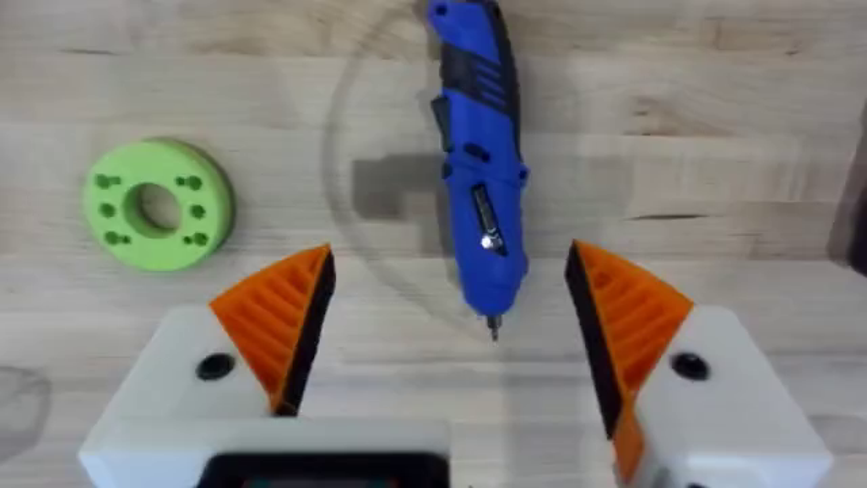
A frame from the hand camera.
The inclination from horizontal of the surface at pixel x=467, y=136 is 19°.
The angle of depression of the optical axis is 71°.
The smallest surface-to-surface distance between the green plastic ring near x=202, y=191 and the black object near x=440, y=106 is 5.7 inches.
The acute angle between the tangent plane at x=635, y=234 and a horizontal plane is 0°.
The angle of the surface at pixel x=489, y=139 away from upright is 83°.
